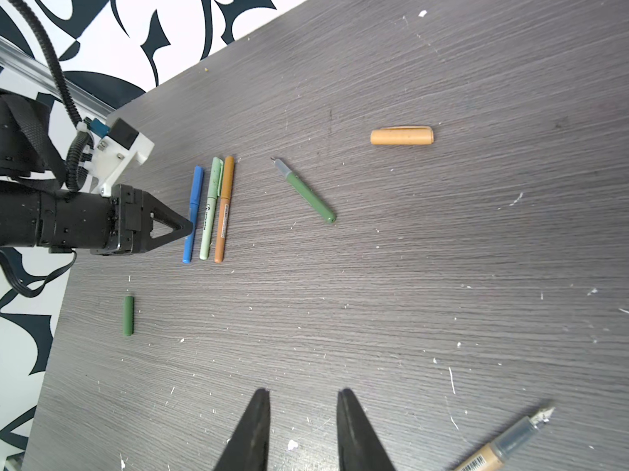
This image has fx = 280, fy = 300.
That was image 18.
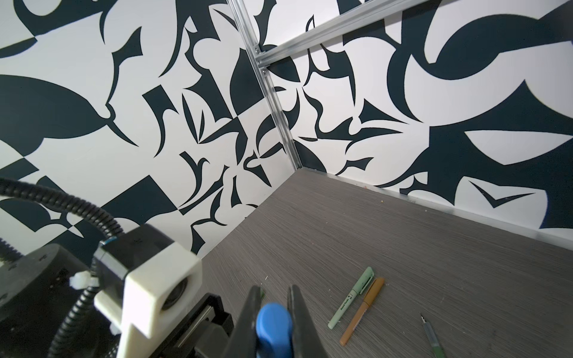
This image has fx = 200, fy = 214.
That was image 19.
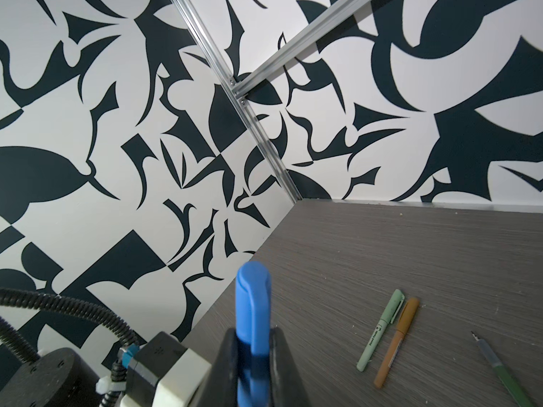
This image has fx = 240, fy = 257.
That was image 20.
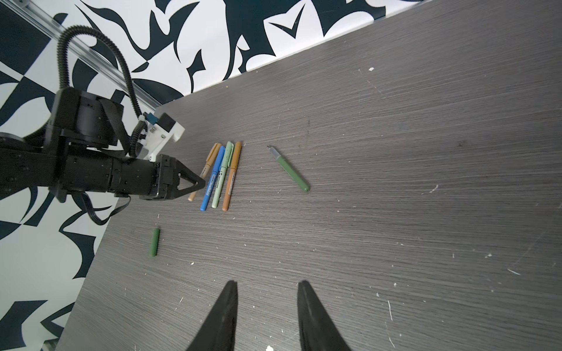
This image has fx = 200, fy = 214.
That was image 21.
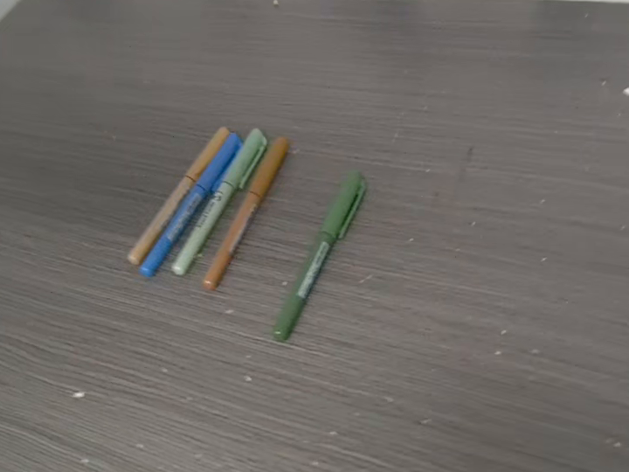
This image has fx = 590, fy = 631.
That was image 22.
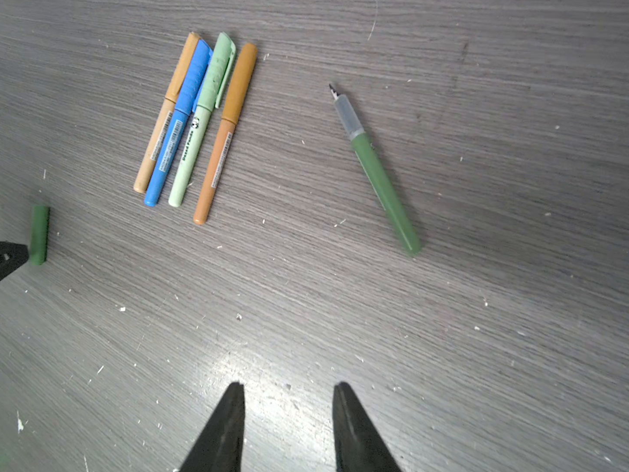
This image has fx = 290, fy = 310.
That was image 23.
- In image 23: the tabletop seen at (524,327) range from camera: 7 inches
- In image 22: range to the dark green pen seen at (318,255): 16 inches
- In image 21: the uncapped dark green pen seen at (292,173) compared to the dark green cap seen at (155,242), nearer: the uncapped dark green pen
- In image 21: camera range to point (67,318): 22 inches
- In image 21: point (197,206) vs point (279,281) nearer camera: point (279,281)
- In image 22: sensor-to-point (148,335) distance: 16 inches
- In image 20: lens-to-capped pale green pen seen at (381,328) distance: 15 inches
